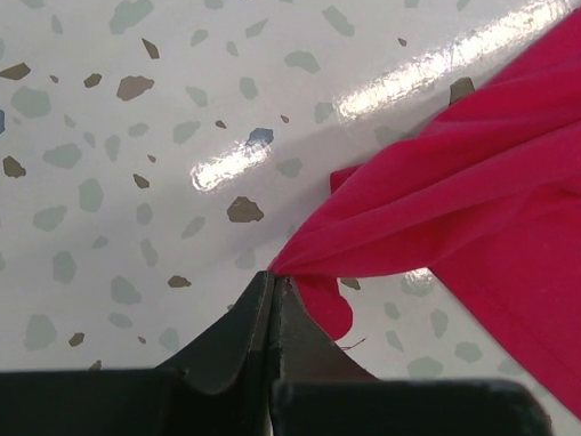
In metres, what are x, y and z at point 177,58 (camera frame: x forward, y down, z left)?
(0.233, -0.084, 0.060)

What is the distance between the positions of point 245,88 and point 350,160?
0.067 metres

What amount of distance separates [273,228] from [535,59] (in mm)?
162

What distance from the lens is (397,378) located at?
251 mm

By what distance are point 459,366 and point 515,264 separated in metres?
0.067

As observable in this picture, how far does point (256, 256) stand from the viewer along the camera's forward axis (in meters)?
0.249

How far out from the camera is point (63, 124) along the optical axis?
0.794ft

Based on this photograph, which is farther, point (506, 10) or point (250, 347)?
point (506, 10)

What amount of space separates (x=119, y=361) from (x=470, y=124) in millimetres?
233

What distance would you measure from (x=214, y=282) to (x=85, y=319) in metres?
0.080

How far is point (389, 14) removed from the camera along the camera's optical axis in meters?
0.224

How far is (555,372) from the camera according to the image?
250 millimetres

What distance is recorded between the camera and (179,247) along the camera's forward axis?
250mm

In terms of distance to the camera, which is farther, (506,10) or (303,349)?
(506,10)

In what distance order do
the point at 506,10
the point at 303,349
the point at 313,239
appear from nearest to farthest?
the point at 303,349 → the point at 313,239 → the point at 506,10

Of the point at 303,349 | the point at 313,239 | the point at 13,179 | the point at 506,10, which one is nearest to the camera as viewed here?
the point at 303,349

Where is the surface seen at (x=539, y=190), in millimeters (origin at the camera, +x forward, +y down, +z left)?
(227, -15, -129)

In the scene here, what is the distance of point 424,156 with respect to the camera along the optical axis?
202 millimetres

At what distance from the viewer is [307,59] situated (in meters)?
0.230

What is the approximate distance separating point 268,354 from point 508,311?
0.204 meters

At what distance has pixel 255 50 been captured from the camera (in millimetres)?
230

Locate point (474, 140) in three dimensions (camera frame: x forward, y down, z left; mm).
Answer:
(205, -36, -86)

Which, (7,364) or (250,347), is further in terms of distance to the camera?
(7,364)
